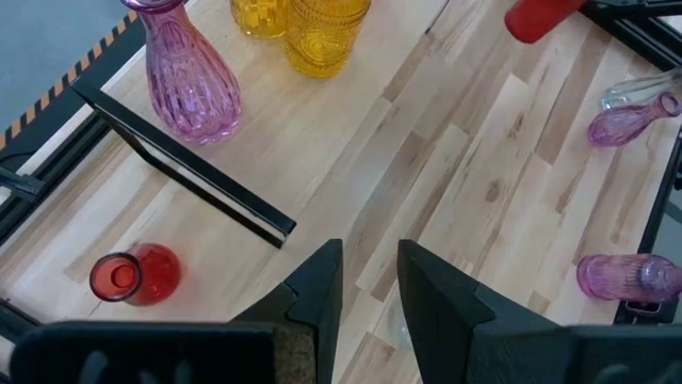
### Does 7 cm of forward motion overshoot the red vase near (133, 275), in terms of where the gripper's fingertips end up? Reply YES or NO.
NO

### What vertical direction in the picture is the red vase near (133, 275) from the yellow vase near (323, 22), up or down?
down

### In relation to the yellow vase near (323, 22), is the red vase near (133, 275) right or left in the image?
left

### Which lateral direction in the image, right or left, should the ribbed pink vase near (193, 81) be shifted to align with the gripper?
right

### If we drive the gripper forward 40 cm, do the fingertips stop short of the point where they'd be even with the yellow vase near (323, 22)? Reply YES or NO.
NO

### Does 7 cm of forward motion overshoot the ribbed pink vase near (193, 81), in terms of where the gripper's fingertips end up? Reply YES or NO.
NO

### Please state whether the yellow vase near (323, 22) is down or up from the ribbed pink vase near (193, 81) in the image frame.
up

